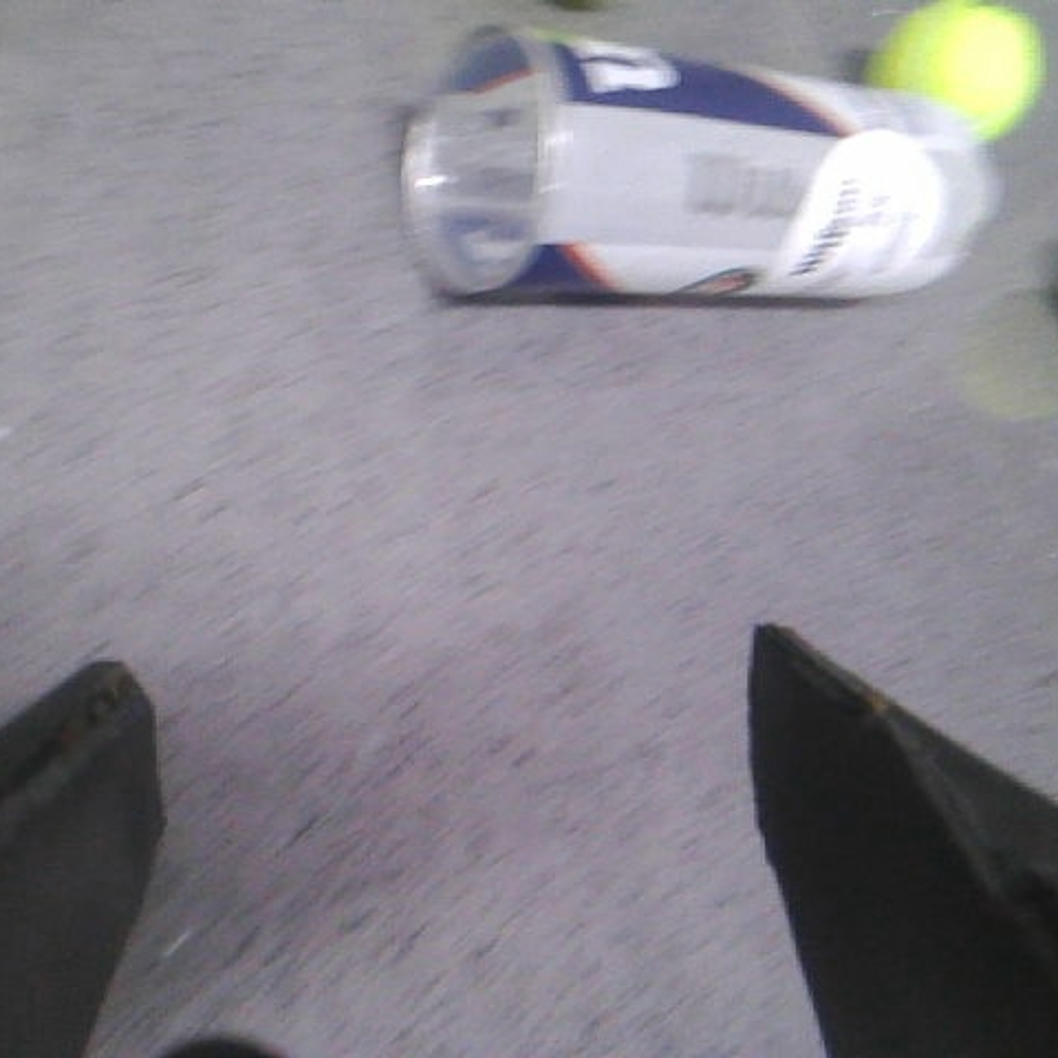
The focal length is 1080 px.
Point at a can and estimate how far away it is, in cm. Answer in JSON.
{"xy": [574, 164], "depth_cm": 29.4}
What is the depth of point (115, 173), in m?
0.307
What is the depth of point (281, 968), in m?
0.239
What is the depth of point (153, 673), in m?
0.253
